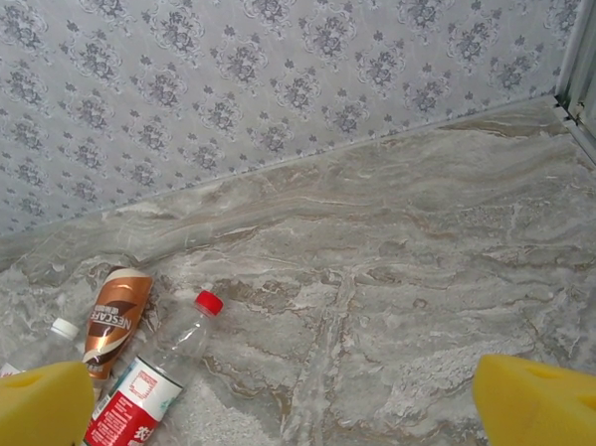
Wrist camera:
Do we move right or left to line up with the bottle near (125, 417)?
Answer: For the bottle near (125, 417), it's left.
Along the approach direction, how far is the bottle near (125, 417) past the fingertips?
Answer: I'd say 19.9 cm.
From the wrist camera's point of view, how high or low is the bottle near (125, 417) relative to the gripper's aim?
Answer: The bottle near (125, 417) is 26.1 cm down.
